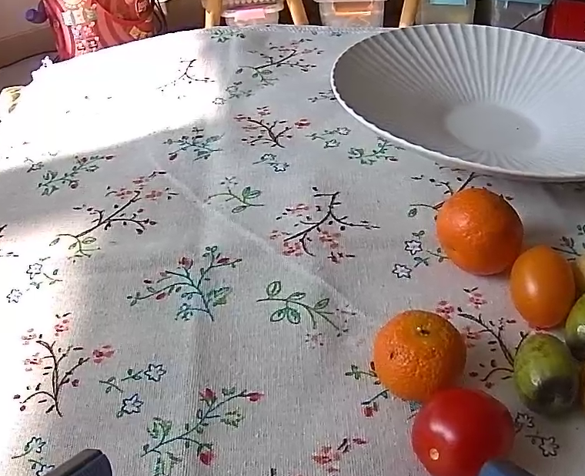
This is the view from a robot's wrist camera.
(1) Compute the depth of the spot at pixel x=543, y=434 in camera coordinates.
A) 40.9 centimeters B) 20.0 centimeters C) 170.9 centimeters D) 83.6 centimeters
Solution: B) 20.0 centimeters
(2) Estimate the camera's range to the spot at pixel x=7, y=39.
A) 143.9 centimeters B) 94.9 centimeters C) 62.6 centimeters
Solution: A) 143.9 centimeters
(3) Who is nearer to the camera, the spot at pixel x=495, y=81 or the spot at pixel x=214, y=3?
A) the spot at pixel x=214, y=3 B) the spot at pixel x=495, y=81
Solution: B) the spot at pixel x=495, y=81
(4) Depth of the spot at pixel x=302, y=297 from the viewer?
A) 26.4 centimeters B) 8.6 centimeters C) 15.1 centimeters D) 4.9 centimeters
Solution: A) 26.4 centimeters
